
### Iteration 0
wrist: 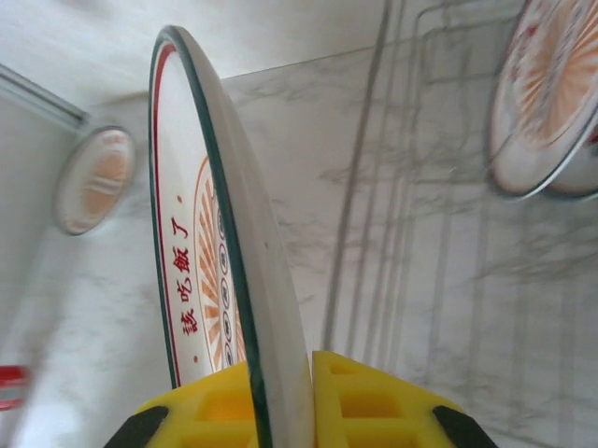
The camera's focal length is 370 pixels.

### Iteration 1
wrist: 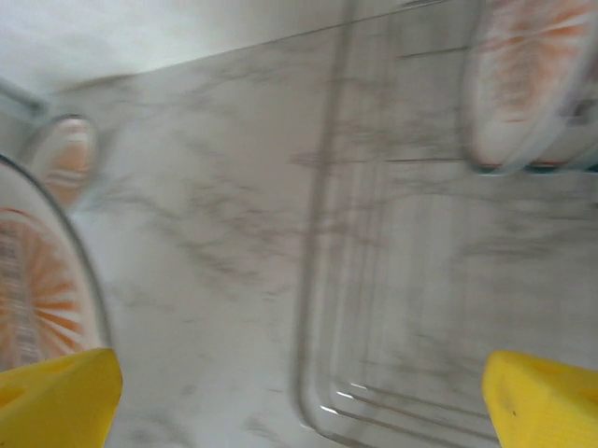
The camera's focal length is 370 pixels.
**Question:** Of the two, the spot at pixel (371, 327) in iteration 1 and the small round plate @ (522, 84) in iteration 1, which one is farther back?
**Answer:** The spot at pixel (371, 327) in iteration 1

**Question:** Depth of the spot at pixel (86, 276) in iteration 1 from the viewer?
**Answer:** 17.5 centimeters

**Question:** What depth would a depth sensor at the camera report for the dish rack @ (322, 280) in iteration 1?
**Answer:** 35.7 centimeters

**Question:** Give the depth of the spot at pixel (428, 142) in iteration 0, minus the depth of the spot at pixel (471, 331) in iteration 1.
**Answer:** 8.6 centimeters

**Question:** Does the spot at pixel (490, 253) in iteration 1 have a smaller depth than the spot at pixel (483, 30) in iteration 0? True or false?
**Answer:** True

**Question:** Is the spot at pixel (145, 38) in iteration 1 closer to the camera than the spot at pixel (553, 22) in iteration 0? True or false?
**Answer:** False

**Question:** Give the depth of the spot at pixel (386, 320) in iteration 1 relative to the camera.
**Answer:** 32.2 centimeters

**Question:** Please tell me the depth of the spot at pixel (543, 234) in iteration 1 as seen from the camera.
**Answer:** 28.6 centimeters

